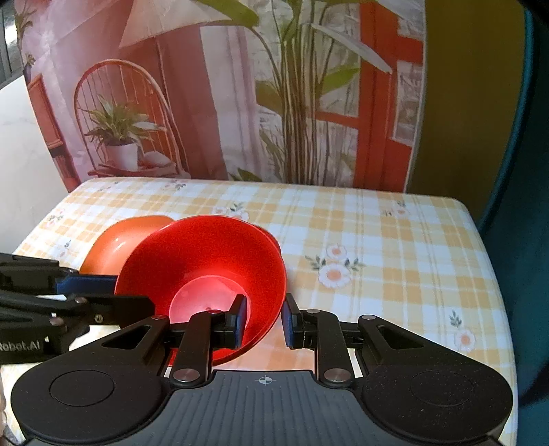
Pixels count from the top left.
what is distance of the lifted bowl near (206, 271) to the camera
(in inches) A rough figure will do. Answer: 8 in
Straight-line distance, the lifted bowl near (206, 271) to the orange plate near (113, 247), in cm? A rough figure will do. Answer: 24 cm
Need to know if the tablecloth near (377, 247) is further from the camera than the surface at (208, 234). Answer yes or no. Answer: Yes
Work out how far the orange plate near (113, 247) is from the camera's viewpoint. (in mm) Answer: 347 mm
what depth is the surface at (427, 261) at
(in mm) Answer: 295 mm
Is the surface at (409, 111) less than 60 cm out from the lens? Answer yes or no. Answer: Yes
